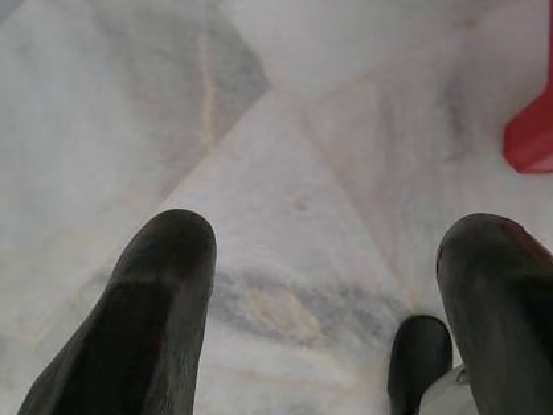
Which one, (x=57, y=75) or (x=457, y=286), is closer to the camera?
(x=457, y=286)

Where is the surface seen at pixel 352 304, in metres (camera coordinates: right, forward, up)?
(0.091, 0.641, -0.117)

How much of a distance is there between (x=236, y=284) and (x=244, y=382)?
0.117 meters

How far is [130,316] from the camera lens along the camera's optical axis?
67 millimetres

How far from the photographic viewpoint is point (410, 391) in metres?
0.586

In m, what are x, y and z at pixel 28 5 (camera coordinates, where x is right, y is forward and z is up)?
(-0.331, 0.726, 0.269)

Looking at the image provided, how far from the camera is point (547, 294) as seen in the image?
0.235 feet

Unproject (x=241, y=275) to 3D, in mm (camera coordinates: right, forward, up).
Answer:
(-43, 655, -83)

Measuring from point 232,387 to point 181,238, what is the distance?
0.586 m

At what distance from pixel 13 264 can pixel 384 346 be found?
47.4 cm

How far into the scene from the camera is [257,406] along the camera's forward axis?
2.084 feet

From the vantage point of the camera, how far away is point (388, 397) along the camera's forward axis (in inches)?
24.66

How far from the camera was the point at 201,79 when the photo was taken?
2.261 ft

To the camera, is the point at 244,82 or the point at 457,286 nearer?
the point at 457,286

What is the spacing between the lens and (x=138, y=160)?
0.683 meters

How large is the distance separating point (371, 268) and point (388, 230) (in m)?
0.051

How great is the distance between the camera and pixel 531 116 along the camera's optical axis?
586mm

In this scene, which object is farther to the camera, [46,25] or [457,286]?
[46,25]

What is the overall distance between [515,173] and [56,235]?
0.575 m

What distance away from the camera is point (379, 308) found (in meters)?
0.639

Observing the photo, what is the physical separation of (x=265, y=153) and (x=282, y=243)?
11.4 centimetres
